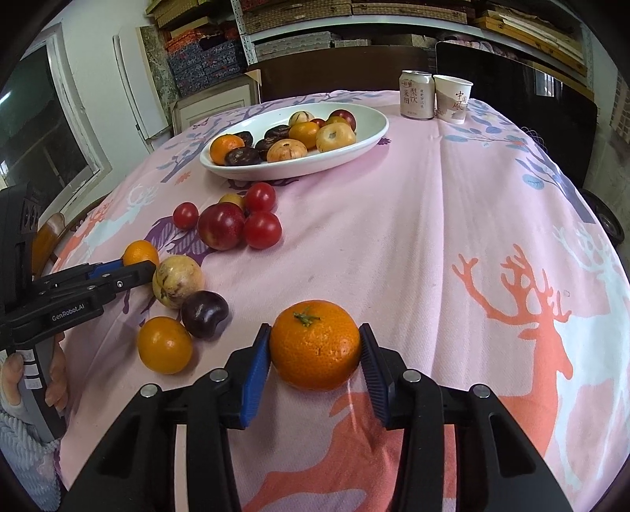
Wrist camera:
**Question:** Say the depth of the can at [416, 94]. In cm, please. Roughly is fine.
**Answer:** Roughly 31 centimeters from the viewpoint.

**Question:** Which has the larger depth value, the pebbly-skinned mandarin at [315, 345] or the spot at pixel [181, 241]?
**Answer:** The spot at pixel [181, 241] is deeper.

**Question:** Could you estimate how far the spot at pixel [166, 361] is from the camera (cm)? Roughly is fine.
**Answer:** About 11 centimeters.

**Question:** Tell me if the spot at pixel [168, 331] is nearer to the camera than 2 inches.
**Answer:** no

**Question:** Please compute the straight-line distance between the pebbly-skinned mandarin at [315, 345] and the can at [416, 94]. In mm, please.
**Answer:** Around 422 millimeters.

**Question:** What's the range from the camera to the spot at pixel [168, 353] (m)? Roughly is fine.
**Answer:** Depth: 0.12 meters.

